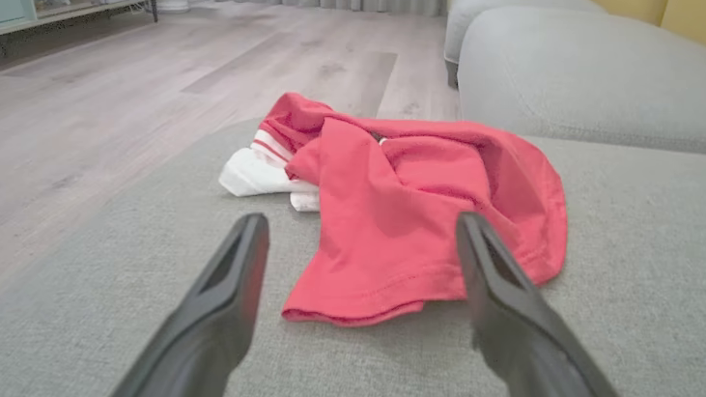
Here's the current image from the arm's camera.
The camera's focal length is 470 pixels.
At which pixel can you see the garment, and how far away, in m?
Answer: (420,203), 0.239 m
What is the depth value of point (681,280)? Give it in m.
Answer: 0.257
